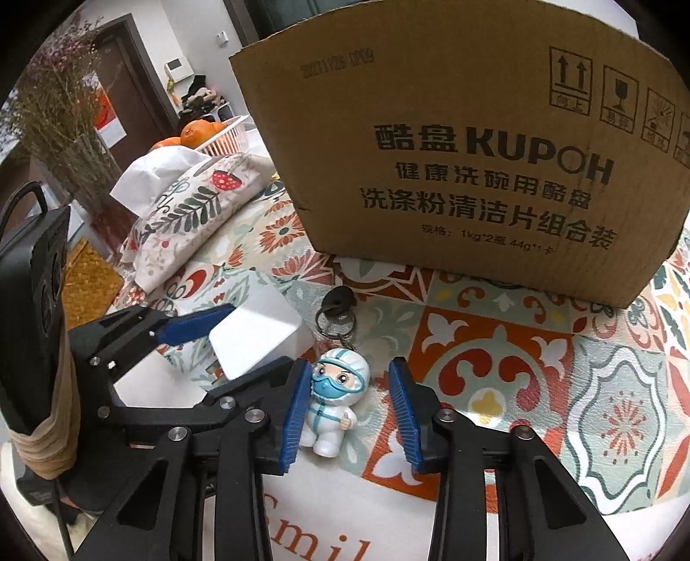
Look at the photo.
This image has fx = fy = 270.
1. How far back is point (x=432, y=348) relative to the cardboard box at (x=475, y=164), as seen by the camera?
Approx. 4.3 centimetres.
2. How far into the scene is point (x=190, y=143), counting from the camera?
Approx. 32.7 centimetres.
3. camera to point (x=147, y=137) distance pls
Approx. 119.0 centimetres.
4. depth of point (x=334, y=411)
Approx. 11.0 centimetres.
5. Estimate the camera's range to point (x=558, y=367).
Approx. 10.3 centimetres.
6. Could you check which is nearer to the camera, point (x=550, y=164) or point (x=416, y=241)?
Point (x=550, y=164).
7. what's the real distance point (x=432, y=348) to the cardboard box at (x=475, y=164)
Approx. 9.1 centimetres.
